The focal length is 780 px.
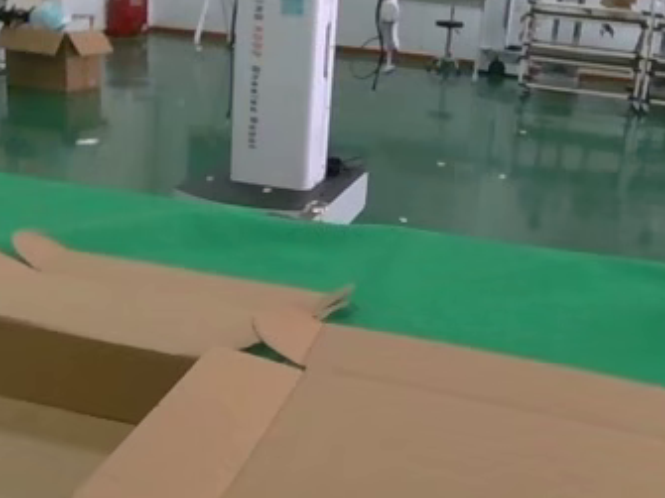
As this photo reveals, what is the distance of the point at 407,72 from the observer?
21.306 ft

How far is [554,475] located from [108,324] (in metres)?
0.289

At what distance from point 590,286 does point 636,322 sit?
2.93 inches

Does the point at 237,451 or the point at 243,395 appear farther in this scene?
the point at 243,395

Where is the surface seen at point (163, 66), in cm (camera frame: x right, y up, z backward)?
(-129.1, 141.5, -610.1)

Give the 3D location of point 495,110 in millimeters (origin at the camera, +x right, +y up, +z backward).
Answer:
(1159, 987, -5411)

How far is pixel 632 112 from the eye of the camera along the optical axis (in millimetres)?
5783

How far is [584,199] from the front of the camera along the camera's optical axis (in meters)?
3.744

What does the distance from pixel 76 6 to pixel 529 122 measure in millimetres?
3838

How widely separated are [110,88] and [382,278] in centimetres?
502.9

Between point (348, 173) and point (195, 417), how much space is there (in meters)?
2.535

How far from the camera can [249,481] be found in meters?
0.350

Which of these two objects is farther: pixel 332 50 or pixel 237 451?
pixel 332 50

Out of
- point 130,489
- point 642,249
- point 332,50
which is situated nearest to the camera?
point 130,489

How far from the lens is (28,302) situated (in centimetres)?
53.4

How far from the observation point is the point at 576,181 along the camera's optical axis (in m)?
3.985

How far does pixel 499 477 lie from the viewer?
35.8 centimetres

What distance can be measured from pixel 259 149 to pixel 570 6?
13.773 ft

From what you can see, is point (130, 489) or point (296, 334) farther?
point (296, 334)

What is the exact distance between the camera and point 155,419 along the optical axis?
1.183 ft

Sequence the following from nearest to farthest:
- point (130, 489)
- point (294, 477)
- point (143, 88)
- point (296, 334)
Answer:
point (130, 489)
point (294, 477)
point (296, 334)
point (143, 88)

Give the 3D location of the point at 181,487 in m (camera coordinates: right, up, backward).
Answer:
(-0.062, -0.099, -0.336)

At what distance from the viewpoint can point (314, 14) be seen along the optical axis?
2468 millimetres
